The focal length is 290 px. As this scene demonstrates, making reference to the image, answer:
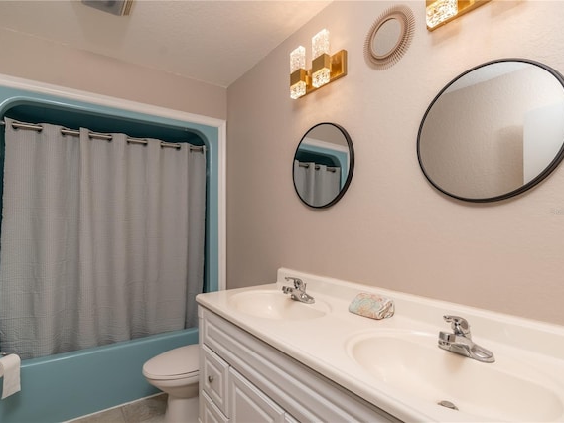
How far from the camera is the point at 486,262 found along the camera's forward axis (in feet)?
3.10

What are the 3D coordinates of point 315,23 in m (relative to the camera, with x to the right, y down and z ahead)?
(0.17, -1.00, 1.56)

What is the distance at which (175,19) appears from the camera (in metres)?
1.58

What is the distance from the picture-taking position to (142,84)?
2030 mm

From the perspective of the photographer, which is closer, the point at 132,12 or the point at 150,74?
the point at 132,12

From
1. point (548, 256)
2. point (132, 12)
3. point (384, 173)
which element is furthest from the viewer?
point (132, 12)

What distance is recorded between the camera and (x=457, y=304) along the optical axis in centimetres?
100

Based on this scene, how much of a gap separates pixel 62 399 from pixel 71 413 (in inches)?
4.5

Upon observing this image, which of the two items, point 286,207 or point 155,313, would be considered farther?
point 155,313

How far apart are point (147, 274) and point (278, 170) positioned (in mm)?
1316

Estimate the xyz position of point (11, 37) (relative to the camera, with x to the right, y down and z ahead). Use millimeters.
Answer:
(-1576, -1014, 1613)

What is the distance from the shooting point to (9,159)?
175 cm

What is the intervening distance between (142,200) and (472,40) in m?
2.14

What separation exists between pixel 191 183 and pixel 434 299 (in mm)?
1962

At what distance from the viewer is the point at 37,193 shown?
1.85 meters

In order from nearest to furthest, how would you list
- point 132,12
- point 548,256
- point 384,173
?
point 548,256 < point 384,173 < point 132,12

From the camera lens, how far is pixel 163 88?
2.11 meters

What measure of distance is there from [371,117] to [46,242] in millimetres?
2107

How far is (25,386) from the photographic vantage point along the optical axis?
1599mm

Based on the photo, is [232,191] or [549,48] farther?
[232,191]

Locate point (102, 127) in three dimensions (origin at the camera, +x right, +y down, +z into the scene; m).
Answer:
(-1.44, -0.67, 2.26)

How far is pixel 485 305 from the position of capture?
37.3 inches

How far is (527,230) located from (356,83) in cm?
87
